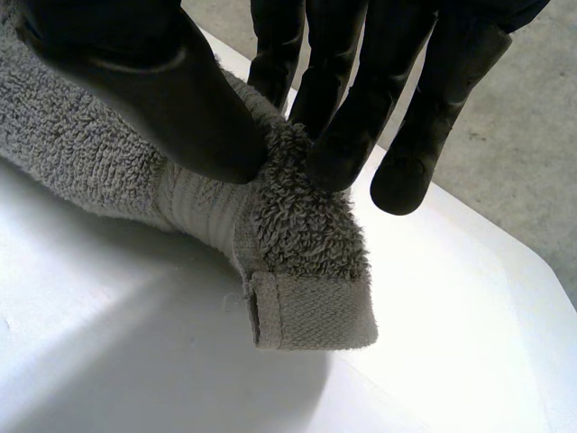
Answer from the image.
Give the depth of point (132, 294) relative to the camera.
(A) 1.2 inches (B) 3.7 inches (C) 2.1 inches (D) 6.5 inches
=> D
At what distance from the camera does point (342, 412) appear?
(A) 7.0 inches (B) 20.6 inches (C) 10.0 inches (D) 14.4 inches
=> A
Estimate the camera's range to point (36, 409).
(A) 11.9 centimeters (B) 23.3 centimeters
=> A
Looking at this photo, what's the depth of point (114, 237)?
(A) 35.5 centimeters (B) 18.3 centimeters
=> B
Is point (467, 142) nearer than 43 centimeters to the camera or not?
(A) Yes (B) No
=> B
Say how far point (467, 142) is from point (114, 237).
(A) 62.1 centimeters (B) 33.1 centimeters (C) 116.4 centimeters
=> A
